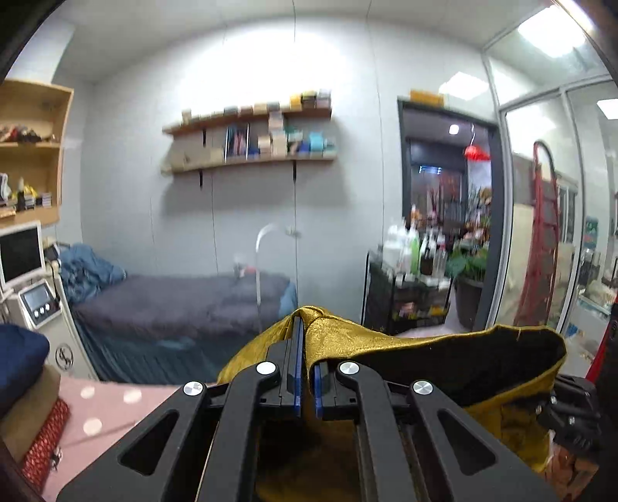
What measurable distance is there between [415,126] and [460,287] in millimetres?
1697

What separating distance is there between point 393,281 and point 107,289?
1955 millimetres

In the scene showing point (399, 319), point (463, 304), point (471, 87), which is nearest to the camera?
point (399, 319)

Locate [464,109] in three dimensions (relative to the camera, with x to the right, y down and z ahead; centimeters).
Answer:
(133.1, -129.0, 139.1)

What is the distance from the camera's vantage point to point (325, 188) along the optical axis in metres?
1.58

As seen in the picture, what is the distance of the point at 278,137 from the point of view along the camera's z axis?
54.46 inches

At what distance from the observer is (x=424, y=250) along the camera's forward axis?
47.85 inches

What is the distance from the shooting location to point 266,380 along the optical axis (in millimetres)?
82

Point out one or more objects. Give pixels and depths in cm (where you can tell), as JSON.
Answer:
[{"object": "wall shelves", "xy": [251, 160], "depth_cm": 142.3}, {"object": "grey bed", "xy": [182, 301], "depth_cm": 122.8}, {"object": "gold garment", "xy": [386, 340]}]

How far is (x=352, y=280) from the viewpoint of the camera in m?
1.70

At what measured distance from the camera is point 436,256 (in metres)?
1.17

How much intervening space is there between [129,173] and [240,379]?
230.3cm

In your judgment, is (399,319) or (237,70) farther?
(237,70)

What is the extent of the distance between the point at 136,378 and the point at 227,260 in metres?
1.09

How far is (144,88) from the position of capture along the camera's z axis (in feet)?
4.57

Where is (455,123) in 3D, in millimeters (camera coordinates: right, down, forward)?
(1317, -1221, 1559)

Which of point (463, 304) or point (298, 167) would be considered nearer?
point (298, 167)

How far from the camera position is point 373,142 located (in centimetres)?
150.4
